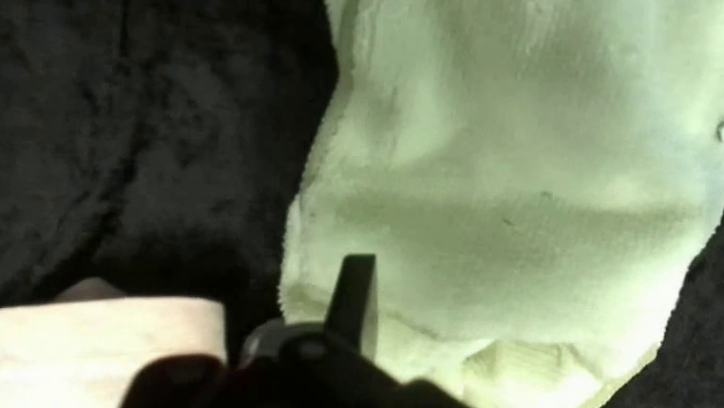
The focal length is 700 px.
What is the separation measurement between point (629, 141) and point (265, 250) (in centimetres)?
12.5

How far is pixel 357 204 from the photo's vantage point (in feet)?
0.658

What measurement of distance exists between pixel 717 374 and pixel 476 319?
16.4 centimetres

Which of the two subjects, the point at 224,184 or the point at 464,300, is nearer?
the point at 464,300

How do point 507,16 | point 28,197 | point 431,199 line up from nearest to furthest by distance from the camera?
point 507,16, point 431,199, point 28,197

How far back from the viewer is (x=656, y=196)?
0.602 feet

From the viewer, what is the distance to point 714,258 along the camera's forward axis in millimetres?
264

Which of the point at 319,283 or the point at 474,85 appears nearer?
the point at 474,85

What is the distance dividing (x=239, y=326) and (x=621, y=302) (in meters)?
0.134

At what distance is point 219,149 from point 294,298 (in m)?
0.052

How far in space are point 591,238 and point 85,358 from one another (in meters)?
0.153

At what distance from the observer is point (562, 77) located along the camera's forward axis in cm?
17.7

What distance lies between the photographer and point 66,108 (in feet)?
0.701

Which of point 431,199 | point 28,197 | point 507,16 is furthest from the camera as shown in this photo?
point 28,197

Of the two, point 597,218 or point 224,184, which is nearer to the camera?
point 597,218

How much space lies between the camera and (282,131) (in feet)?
0.732

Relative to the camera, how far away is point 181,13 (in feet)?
0.669

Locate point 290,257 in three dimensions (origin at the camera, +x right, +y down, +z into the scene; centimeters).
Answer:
(-2.1, 1.6, 21.6)

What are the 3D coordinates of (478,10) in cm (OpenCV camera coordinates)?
(2.9, -4.9, 17.2)

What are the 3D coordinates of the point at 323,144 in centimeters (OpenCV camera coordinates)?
(-1.1, -1.8, 20.6)

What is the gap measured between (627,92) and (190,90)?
0.127 meters

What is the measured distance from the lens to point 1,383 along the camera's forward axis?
0.217 meters

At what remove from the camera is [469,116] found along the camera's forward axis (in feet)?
0.604
